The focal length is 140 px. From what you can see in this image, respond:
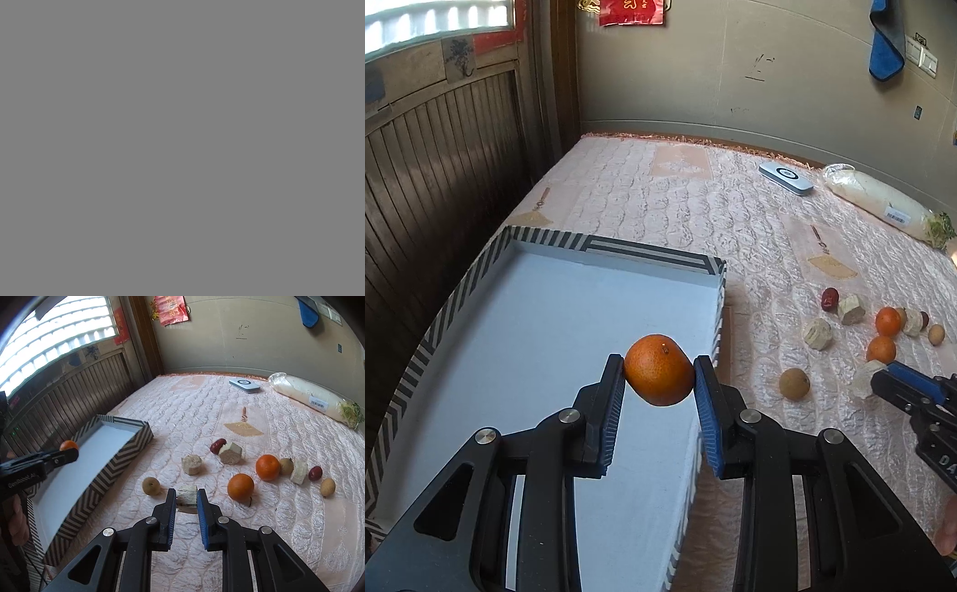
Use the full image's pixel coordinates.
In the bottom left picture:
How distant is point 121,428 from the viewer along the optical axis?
30.5 cm

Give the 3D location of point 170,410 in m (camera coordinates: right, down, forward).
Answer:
(-0.032, -0.115, 0.326)

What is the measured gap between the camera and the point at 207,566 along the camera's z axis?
0.112 metres

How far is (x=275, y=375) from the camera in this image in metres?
0.288

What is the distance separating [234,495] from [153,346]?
2.757 ft

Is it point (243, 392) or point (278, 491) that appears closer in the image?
point (278, 491)

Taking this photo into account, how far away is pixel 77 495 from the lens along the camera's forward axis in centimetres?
20.2

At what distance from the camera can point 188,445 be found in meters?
0.235

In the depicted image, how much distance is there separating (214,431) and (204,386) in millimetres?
235

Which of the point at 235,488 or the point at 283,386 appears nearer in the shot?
the point at 235,488

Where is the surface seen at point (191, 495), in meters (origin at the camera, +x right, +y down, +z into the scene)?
(0.008, 0.035, 0.125)

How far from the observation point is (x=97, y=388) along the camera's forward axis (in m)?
0.453

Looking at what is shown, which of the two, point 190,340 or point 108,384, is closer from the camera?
point 108,384

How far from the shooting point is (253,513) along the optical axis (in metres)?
0.140

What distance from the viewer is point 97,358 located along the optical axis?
386mm

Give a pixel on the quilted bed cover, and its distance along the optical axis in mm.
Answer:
(205, 414), 288 mm

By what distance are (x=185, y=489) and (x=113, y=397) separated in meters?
0.607

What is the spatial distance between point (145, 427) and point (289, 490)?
0.245m
